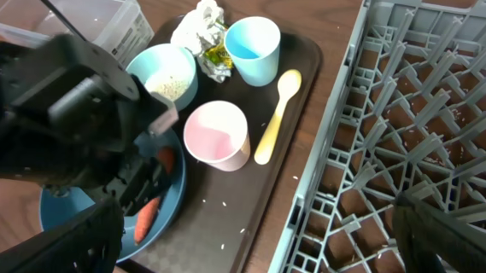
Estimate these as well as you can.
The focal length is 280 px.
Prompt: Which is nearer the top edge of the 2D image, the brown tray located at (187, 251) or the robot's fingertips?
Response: the robot's fingertips

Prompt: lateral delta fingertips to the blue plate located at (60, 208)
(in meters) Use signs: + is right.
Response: -0.264

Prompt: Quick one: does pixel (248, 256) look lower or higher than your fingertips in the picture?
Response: lower

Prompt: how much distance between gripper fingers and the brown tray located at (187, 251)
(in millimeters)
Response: 300

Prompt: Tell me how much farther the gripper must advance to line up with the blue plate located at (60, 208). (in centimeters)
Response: 21.7

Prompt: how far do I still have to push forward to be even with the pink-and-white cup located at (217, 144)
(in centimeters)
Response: 26.8

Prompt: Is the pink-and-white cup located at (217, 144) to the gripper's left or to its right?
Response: left

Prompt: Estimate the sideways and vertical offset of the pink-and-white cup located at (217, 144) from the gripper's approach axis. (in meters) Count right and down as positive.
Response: -0.050, 0.125

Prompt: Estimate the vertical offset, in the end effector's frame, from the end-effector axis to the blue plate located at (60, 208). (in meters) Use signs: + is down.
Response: 0.198

